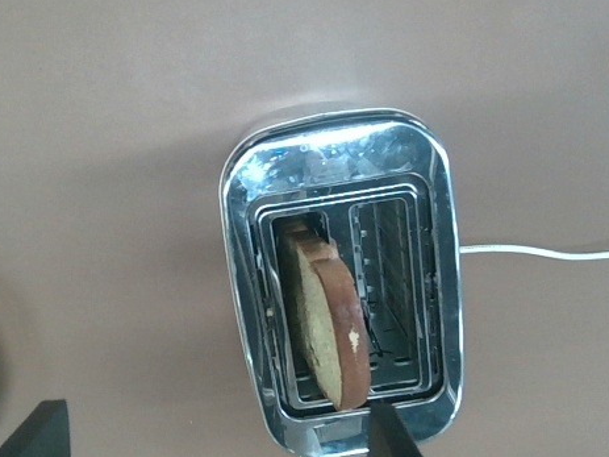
whats the distance gripper tips -> the bread

15.6 cm

